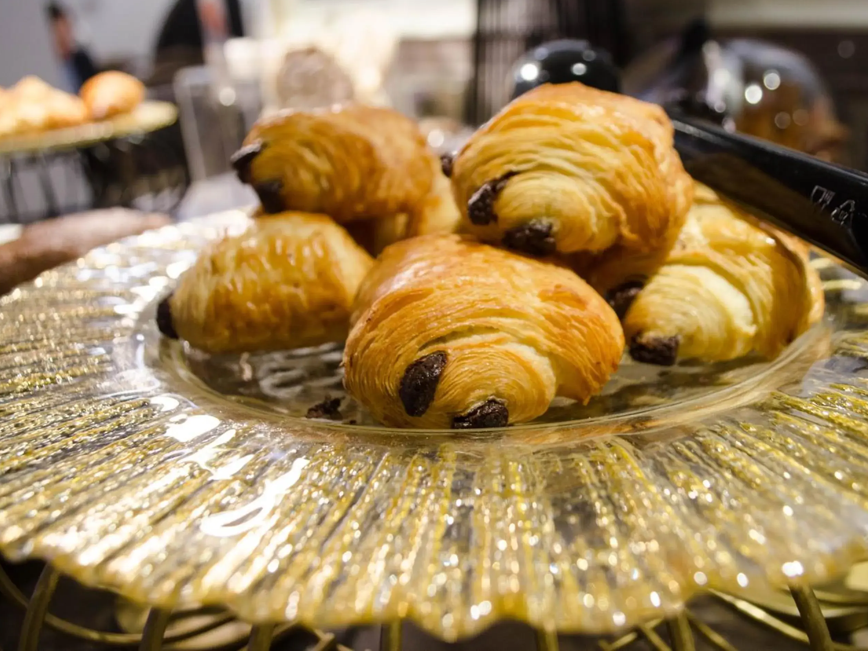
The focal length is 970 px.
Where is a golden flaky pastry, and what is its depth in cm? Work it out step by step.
Position in the image: (473, 336)
Endpoints: (349, 334), (622, 336)
Span in the image = sqrt((622 - 349)^2 + (336 - 334)^2) = 273 px
Actual span ≈ 7.4 cm
Distance = focal length * actual span / span in the image = 970 * 7.4 / 273 = 26.3 cm
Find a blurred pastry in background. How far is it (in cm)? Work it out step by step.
Position in the image: (269, 288)
Endpoints: (157, 323), (368, 255)
Span in the image = sqrt((368 - 157)^2 + (323 - 255)^2) = 222 px
Actual span ≈ 7.1 cm
Distance = focal length * actual span / span in the image = 970 * 7.1 / 222 = 31.0 cm
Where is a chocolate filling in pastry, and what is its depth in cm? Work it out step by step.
Position in the image: (421, 383)
Endpoints: (406, 413), (436, 352)
Span in the image = sqrt((436 - 406)^2 + (413 - 352)^2) = 68 px
Actual span ≈ 1.8 cm
Distance = focal length * actual span / span in the image = 970 * 1.8 / 68 = 25.7 cm
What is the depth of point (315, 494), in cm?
22.9
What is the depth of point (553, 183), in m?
0.285
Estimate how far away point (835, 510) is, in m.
0.208
